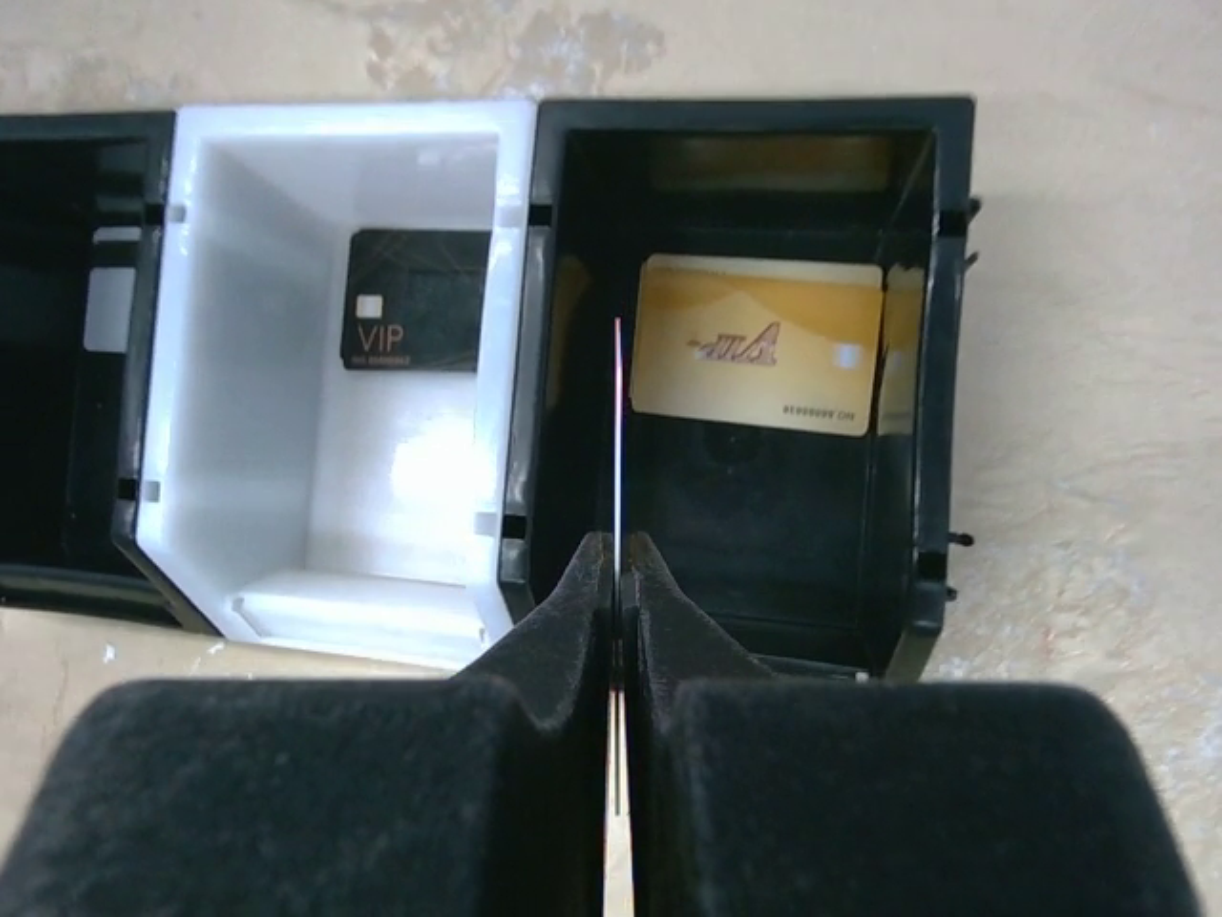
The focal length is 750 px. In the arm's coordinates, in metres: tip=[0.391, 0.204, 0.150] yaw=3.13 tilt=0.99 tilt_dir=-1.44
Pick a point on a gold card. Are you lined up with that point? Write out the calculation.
Gold card: pixel (755, 344)
Where the gripper would land if lowered vertically: (693, 539)
Offset right in the image ≈ 0.024 m
Offset up in the image ≈ 0.071 m
Image right, in the arm's axes = (cos(yaw), sin(yaw)) = (cos(3.13), sin(3.13)) = (-1.000, 0.012)
Image up, in the arm's axes = (-sin(yaw), cos(yaw)) = (-0.012, -1.000)
Move = offset right × image right + offset up × image up = 0.024 × (-1.000, 0.012) + 0.071 × (-0.012, -1.000) = (-0.025, -0.071) m
New position = tip + move = (0.391, 0.204) + (-0.025, -0.071) = (0.366, 0.133) m
Length of the move = √((-0.025)² + (-0.071)²) = 0.075 m
Lined up (within 0.02 m)? 0.075 ≥ 0.02, so no
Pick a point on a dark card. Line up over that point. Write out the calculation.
Dark card: pixel (415, 300)
Where the gripper would land if lowered vertically: (693, 539)
Offset right in the image ≈ -0.109 m
Offset up in the image ≈ 0.095 m
Image right, in the arm's axes = (cos(yaw), sin(yaw)) = (cos(3.13), sin(3.13)) = (-1.000, 0.012)
Image up, in the arm's axes = (-sin(yaw), cos(yaw)) = (-0.012, -1.000)
Move = offset right × image right + offset up × image up = -0.109 × (-1.000, 0.012) + 0.095 × (-0.012, -1.000) = (0.108, -0.096) m
New position = tip + move = (0.391, 0.204) + (0.108, -0.096) = (0.499, 0.108) m
Length of the move = √(0.108² + (-0.096)²) = 0.144 m
Lined up before moving (within 0.02 m)? 0.144 ≥ 0.02, so no
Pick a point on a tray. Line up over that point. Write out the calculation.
Tray: pixel (745, 115)
Where the gripper would land if lowered vertically: (693, 539)
Offset right in the image ≈ 0.025 m
Offset up in the image ≈ 0.118 m
Image right, in the arm's axes = (cos(yaw), sin(yaw)) = (cos(3.13), sin(3.13)) = (-1.000, 0.012)
Image up, in the arm's axes = (-sin(yaw), cos(yaw)) = (-0.012, -1.000)
Move = offset right × image right + offset up × image up = 0.025 × (-1.000, 0.012) + 0.118 × (-0.012, -1.000) = (-0.026, -0.118) m
New position = tip + move = (0.391, 0.204) + (-0.026, -0.118) = (0.365, 0.086) m
Length of the move = √((-0.026)² + (-0.118)²) = 0.121 m
Lined up before moving (within 0.02 m)? 0.121 ≥ 0.02, so no
